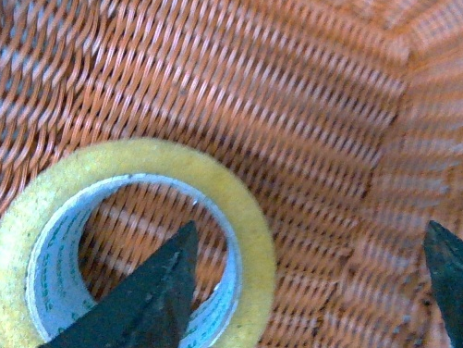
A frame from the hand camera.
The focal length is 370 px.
Coming at the tape near x=34, y=295 from the side nearest the gripper: is that from the right or left in the image?
Answer:
right
To tow the tape near x=34, y=295 closer to the centre of the photo, which side of it should the rope be tied to, right or left?
Answer:
right
